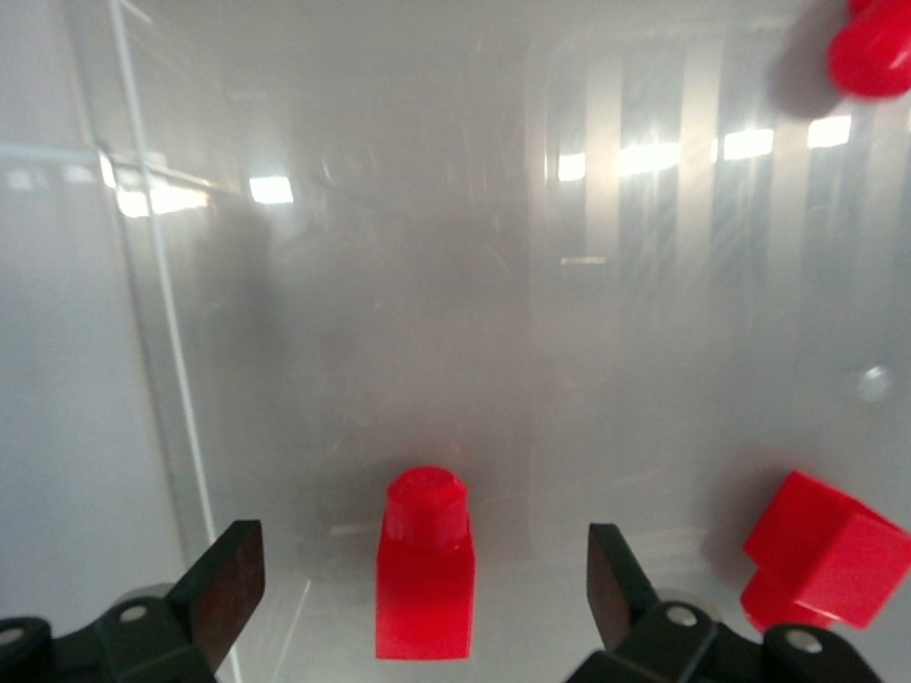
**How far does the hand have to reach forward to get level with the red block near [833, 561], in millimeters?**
Roughly 16 millimeters.

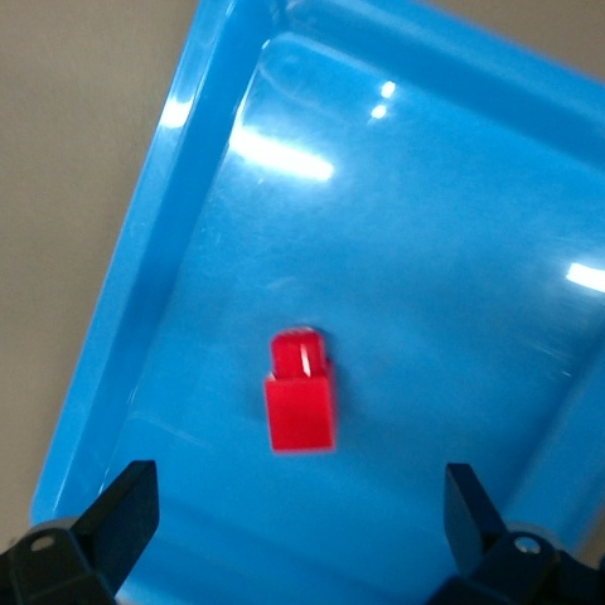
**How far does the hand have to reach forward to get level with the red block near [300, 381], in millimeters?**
Roughly 66 millimeters.

